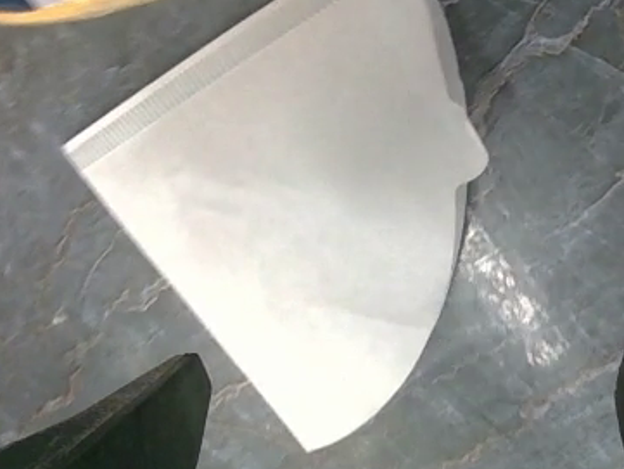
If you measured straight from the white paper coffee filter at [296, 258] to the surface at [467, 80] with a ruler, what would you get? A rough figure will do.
7 centimetres.
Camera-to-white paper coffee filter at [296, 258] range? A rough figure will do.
21 centimetres.
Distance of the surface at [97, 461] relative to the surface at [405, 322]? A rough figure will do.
12 centimetres.
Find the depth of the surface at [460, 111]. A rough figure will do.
18 centimetres.
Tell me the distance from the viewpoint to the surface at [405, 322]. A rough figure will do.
21 centimetres.
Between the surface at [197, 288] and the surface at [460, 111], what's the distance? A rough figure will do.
10 centimetres.
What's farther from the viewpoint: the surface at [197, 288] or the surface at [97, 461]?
The surface at [197, 288].
